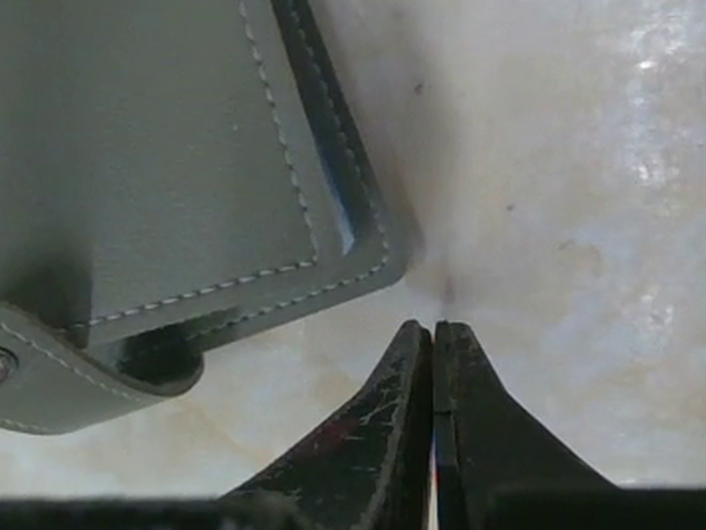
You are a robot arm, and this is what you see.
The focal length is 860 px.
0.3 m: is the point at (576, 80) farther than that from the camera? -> No
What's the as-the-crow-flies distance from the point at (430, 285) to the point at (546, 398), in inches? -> Around 1.3 in
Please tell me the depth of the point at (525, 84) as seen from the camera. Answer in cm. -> Around 14.4 cm
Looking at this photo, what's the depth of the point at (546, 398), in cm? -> Around 16.4 cm
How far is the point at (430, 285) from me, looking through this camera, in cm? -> Around 15.8 cm
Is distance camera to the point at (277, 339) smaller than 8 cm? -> No
